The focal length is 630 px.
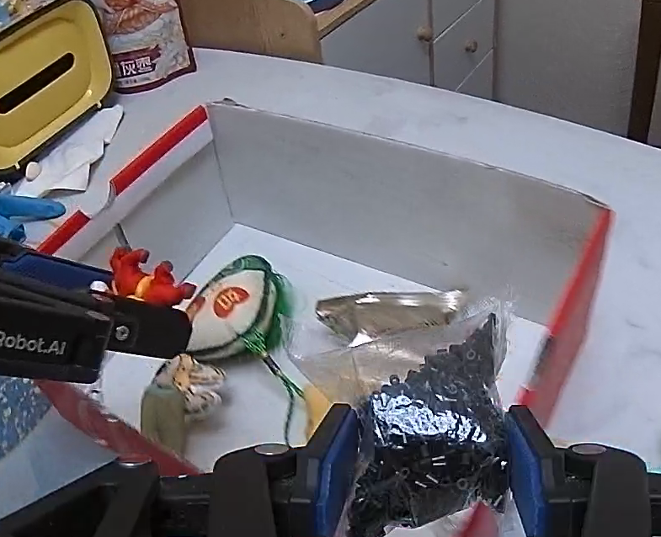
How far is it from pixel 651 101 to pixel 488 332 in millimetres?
999

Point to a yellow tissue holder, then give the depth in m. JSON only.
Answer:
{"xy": [22, 96], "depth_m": 0.558}

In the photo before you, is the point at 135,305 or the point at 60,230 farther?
the point at 60,230

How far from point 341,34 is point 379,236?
396mm

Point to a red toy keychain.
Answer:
(146, 285)

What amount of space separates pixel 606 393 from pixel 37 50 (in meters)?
0.58

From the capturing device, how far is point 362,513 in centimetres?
12.6

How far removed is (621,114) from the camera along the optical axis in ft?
3.74

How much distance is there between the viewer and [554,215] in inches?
12.55

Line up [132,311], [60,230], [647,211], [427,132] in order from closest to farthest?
1. [132,311]
2. [60,230]
3. [647,211]
4. [427,132]

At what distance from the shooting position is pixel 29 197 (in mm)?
529

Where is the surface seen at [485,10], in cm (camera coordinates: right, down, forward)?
(27.5, -48.1, 107.6)

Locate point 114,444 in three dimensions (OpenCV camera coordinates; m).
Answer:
(-0.118, 0.093, 0.315)

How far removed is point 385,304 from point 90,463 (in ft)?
0.68

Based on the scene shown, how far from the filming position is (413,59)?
2.927 feet

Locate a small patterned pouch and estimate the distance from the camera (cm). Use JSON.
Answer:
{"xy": [182, 390], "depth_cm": 34.9}

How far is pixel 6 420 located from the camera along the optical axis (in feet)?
1.27

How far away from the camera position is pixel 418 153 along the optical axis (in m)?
0.35

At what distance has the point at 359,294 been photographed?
0.38 metres

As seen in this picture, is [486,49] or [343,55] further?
[486,49]
